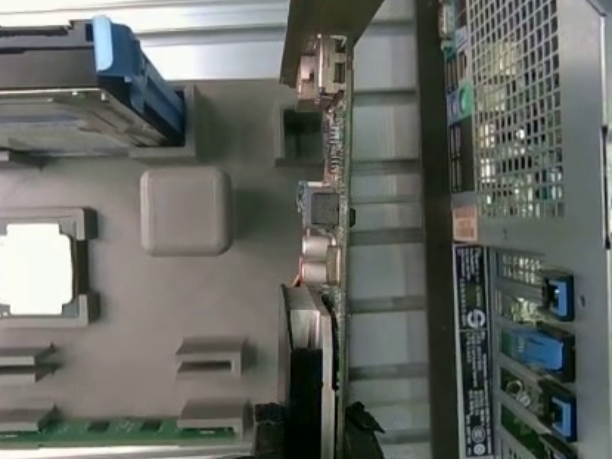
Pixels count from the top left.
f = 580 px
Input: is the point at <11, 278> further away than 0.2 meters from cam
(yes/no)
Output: Yes.
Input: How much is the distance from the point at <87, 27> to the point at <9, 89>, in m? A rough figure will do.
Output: 0.03 meters.
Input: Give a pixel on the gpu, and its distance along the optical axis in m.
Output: <317, 284>, 0.15 meters
